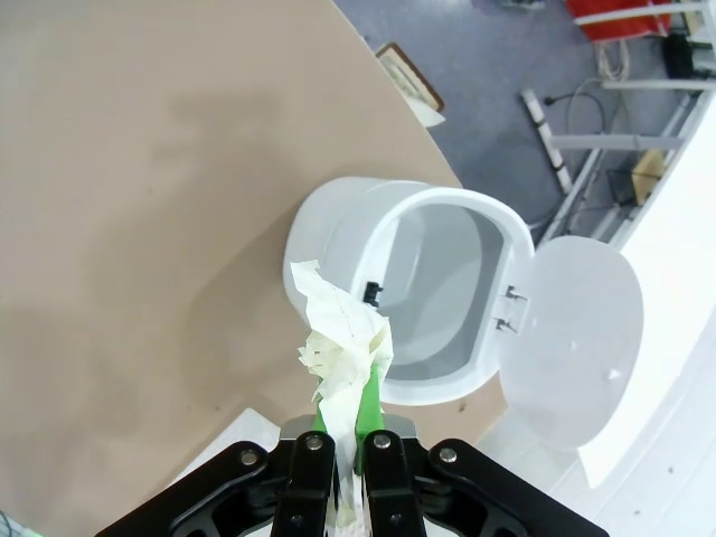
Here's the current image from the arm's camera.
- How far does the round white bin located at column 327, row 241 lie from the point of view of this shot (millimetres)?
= 242
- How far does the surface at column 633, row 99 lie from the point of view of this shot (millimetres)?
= 1802
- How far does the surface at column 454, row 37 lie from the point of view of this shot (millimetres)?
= 1283
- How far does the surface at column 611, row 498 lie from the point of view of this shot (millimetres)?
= 1019
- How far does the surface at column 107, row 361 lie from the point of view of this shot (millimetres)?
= 286
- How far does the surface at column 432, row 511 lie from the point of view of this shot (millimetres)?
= 92
